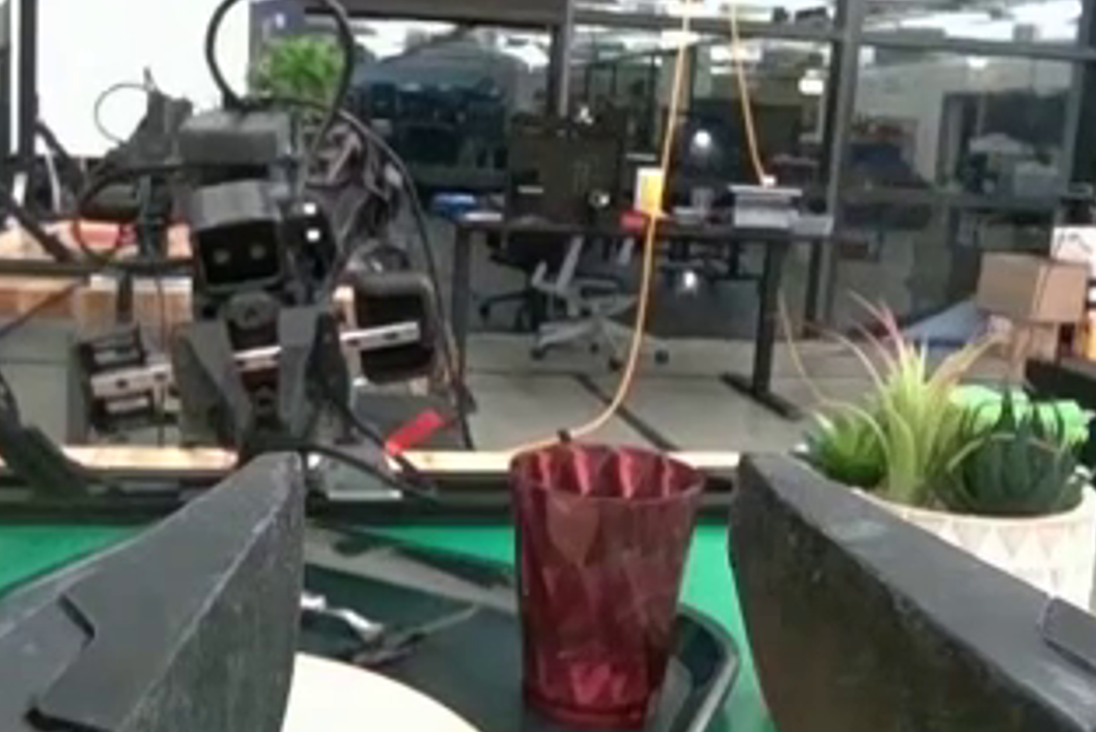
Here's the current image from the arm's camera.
I'd like the distance from the camera to the cup. Report lengths in cm.
49.4
Longest visible extent of the cup? Report lengths in cm.
13.0
I'm curious how wide the cup is. Report lengths in cm.
7.2
